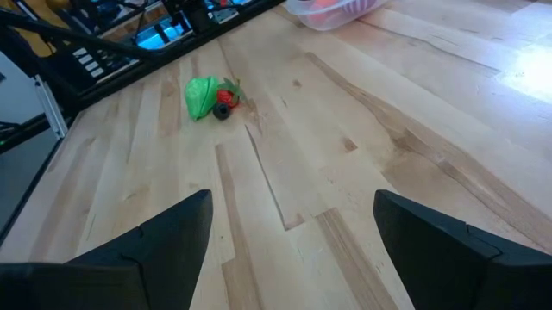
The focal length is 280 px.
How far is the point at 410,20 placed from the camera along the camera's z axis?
373 millimetres

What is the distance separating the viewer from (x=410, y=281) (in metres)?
0.089

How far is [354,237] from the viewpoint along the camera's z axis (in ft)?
0.648

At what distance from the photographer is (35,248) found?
13.35 inches

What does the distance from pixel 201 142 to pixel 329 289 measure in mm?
246

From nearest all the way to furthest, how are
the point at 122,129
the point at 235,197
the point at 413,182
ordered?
the point at 413,182 → the point at 235,197 → the point at 122,129

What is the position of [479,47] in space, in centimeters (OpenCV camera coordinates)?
(20.9, -11.0, 28.3)

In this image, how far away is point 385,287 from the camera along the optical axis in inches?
6.63

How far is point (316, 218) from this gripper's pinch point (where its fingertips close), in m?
0.117

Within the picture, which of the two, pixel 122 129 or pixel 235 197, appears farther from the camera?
pixel 122 129

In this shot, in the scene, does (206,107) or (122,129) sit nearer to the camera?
(206,107)

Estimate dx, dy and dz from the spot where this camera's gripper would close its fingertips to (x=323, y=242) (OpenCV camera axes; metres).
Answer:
(0.025, 0.045, 0.095)

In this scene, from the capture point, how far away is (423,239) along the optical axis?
0.083 metres

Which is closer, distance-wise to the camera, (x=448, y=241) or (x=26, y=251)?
(x=448, y=241)

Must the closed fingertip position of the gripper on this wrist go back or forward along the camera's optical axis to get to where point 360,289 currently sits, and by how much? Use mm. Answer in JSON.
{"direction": "forward", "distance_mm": 63}

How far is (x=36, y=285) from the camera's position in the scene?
3.3 cm

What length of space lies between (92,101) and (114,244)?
737mm

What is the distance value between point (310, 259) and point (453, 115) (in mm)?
171

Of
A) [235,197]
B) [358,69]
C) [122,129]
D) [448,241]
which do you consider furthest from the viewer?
[122,129]

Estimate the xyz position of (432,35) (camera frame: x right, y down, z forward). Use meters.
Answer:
(0.186, -0.142, 0.329)

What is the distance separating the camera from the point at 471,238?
71 millimetres

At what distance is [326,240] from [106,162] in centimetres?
37.3

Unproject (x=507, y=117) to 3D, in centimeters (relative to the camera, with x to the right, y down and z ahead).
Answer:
(18.1, -3.0, 21.6)

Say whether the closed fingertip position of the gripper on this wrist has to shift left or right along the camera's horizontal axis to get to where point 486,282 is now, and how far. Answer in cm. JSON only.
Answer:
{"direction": "right", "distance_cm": 3.7}

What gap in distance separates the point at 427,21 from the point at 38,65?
2.431 feet

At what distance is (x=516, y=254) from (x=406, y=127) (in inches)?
7.91

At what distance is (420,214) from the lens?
0.284 feet
